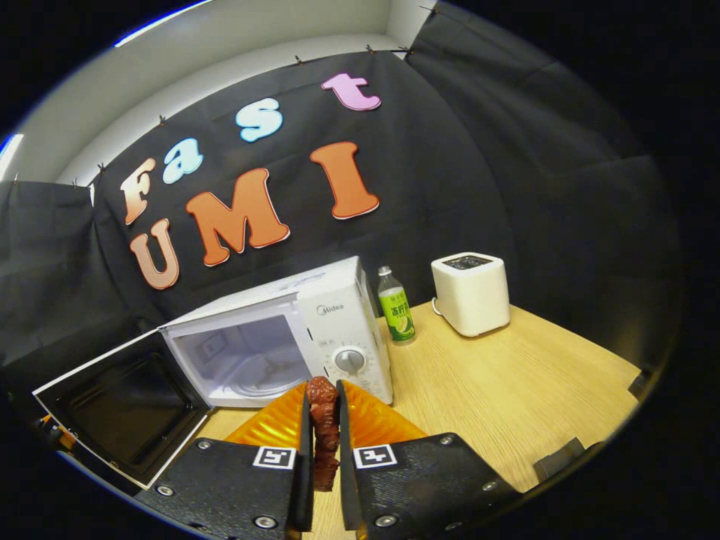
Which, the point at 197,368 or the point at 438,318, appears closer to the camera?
the point at 197,368

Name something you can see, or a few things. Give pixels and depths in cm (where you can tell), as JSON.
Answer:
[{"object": "wooden table", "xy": [514, 391]}, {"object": "white toaster", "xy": [469, 292], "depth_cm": 43.4}, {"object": "green bottle", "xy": [397, 306], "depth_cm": 52.5}, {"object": "white microwave", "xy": [343, 316], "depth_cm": 29.4}]

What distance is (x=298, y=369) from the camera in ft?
1.441

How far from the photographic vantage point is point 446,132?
2.261 ft

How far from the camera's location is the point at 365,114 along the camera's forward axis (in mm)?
677

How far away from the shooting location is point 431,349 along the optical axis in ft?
1.595

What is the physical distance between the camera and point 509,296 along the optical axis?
75.7cm

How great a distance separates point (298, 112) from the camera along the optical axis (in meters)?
0.662

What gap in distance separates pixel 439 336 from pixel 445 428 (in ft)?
0.987

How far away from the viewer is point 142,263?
2.193 ft

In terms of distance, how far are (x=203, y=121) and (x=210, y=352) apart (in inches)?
38.79

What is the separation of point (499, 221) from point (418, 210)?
31.6 cm

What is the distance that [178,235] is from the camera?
685 millimetres

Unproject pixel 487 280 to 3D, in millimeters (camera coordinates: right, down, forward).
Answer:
(255, 22, 423)

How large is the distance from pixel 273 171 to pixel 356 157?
0.914 feet

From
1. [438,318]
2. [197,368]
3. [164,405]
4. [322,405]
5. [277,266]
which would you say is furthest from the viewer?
[277,266]

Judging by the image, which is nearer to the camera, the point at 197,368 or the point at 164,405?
the point at 164,405

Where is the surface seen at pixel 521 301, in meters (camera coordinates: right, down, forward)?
(0.634, 0.129, 0.757)
